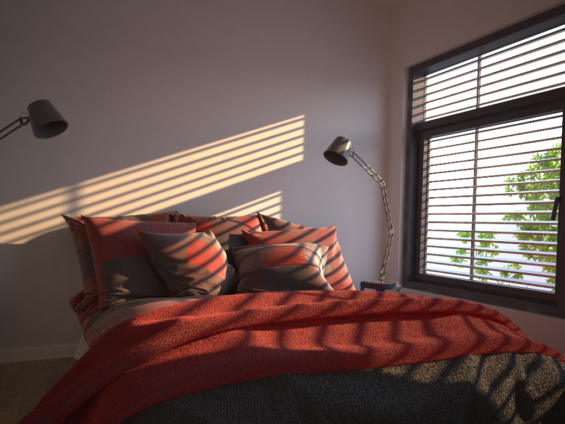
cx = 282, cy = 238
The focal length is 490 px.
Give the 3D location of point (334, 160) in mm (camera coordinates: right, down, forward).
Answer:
(396, -597, 3715)

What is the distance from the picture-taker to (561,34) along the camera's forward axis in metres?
3.16

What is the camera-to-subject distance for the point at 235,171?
12.6 ft

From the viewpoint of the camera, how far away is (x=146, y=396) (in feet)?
4.68

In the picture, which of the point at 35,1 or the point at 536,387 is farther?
the point at 35,1

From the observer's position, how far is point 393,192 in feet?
14.5

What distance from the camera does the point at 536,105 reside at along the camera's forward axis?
3.29 metres

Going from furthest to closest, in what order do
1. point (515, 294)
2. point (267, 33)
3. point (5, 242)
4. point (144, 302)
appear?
point (267, 33)
point (515, 294)
point (5, 242)
point (144, 302)

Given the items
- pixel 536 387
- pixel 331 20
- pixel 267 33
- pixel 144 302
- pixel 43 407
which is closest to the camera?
pixel 43 407

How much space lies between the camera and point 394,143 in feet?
14.4

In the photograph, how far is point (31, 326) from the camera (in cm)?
326

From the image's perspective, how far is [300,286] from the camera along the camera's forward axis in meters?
2.87

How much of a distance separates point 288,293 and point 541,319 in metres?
1.82

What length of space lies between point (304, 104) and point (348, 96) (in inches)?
17.8

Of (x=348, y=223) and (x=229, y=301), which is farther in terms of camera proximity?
(x=348, y=223)

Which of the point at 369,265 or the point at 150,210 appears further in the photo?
the point at 369,265

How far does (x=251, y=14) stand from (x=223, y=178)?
1.32m

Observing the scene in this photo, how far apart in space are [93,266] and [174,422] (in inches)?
72.8

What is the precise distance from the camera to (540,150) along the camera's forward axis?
3.29 m

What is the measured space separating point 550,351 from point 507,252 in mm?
1473

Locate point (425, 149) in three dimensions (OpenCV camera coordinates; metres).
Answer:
(1.25, -0.77, 4.25)

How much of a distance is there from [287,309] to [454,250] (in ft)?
8.35

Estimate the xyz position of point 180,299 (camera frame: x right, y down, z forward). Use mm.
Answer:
(-530, 316, 2545)
